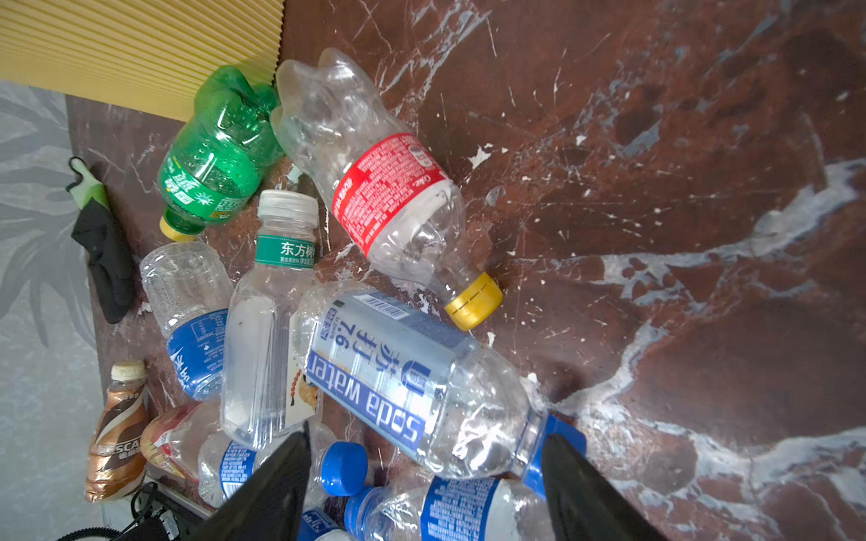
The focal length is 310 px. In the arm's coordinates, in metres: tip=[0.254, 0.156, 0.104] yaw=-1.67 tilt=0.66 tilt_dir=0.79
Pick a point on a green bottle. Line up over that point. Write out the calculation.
Green bottle: pixel (220, 156)
Going straight down, the gripper lands at: (473, 388)
Gap right in the picture: about -0.190 m
Gap up in the picture: about 0.120 m
Picture right, in the arm's axes = (cos(yaw), sin(yaw)) = (cos(-1.67), sin(-1.67)) = (-0.099, -0.995)
Picture up, in the arm's axes = (-sin(yaw), cos(yaw)) = (0.995, -0.099)
Move = gap right * picture right + gap up * picture up = -0.190 * (-0.099, -0.995) + 0.120 * (0.995, -0.099) = (0.138, 0.177) m
New position = tip + move = (0.254, 0.156) + (0.138, 0.177) = (0.392, 0.333) m
Length of the move = sqrt(0.138^2 + 0.177^2) = 0.224 m
Lined up before the move (within 0.02 m)? 0.224 >= 0.02, so no
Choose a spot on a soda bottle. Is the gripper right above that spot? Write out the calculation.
Soda bottle: pixel (389, 192)
Going straight down, the gripper lands at: (473, 388)
Gap right in the picture: about -0.039 m
Gap up in the picture: about 0.083 m
Picture right, in the arm's axes = (cos(yaw), sin(yaw)) = (cos(-1.67), sin(-1.67)) = (-0.099, -0.995)
Picture up, in the arm's axes = (-sin(yaw), cos(yaw)) = (0.995, -0.099)
Move = gap right * picture right + gap up * picture up = -0.039 * (-0.099, -0.995) + 0.083 * (0.995, -0.099) = (0.086, 0.031) m
New position = tip + move = (0.254, 0.156) + (0.086, 0.031) = (0.340, 0.187) m
Length of the move = sqrt(0.086^2 + 0.031^2) = 0.091 m
Lined up (within 0.02 m)? 0.091 >= 0.02, so no
